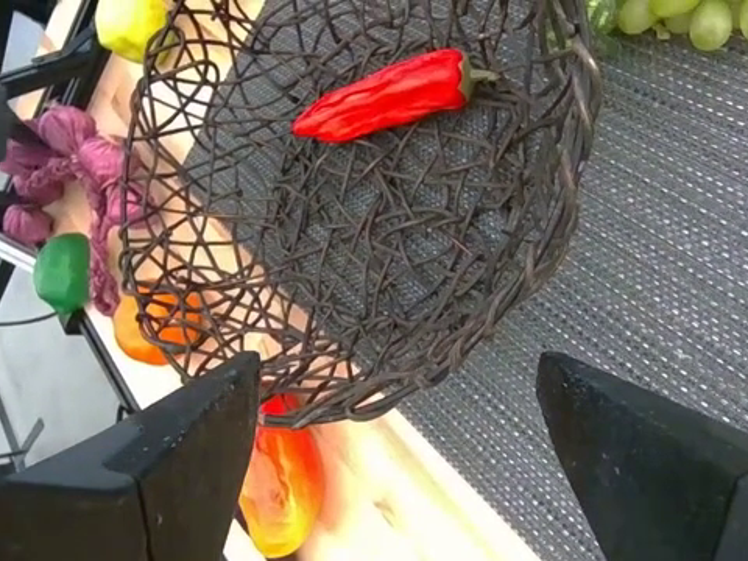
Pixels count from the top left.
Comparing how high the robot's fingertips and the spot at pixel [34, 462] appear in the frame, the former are higher.
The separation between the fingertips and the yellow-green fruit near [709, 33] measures 24.3cm.
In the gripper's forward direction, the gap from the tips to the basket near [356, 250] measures 25.9cm.
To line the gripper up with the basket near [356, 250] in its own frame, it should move 1.1cm left and 5.0cm down.
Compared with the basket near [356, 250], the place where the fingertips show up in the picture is lower.
